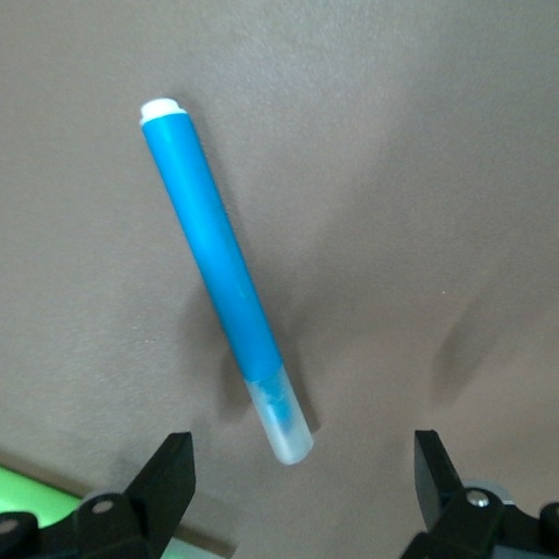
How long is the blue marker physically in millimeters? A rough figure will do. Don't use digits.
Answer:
one hundred thirty-three millimetres
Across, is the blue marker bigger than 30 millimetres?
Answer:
no
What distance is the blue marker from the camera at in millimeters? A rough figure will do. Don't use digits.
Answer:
one hundred fifty-one millimetres
